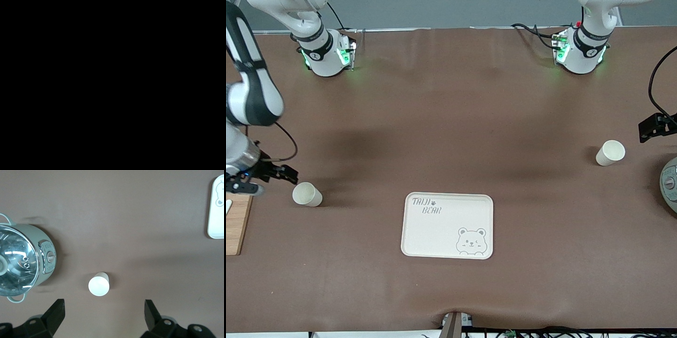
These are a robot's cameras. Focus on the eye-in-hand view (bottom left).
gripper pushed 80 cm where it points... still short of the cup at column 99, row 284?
nope
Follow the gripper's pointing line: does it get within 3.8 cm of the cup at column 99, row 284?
nope
